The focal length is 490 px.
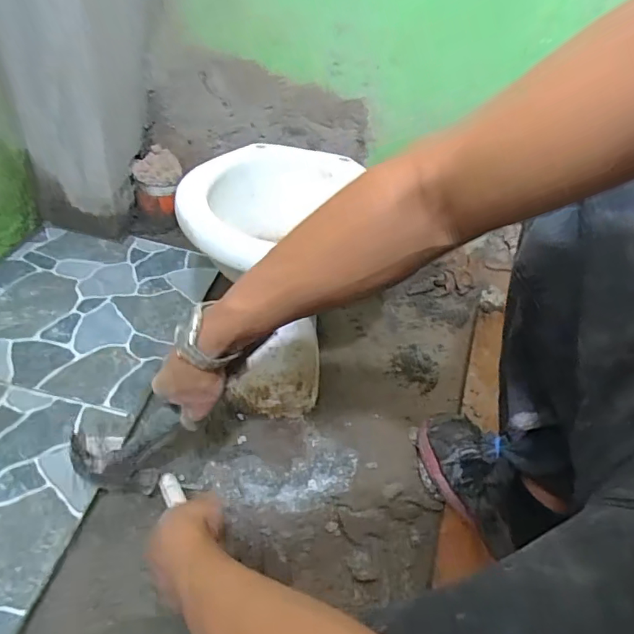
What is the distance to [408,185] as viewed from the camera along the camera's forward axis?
0.313m

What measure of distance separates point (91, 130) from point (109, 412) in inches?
20.70

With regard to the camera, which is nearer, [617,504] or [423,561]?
[617,504]

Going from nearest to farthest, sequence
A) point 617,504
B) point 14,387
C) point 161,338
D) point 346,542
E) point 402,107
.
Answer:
point 617,504, point 346,542, point 14,387, point 161,338, point 402,107

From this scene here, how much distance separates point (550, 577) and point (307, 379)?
41.4cm

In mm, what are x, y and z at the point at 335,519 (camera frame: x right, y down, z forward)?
(24, 256, 627)

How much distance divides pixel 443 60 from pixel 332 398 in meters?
0.594

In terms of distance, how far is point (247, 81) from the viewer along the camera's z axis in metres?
0.910

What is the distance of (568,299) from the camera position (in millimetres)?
441

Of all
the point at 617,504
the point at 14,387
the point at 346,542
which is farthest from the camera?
the point at 14,387

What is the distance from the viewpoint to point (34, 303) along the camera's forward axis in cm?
79.9

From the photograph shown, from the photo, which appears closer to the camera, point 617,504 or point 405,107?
point 617,504

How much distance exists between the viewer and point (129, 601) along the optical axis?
1.725 feet

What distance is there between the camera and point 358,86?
0.862 metres

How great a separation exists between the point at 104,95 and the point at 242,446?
26.47 inches

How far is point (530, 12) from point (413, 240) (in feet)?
2.153

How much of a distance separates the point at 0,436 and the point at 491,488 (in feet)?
1.975

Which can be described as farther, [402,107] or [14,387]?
[402,107]

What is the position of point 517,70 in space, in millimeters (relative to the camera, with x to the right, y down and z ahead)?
(330, -405, 810)

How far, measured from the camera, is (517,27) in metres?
0.781

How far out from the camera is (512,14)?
2.531 ft

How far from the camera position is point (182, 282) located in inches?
35.18

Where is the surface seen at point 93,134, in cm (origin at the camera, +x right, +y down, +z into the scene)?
(-40.6, -33.3, 89.9)
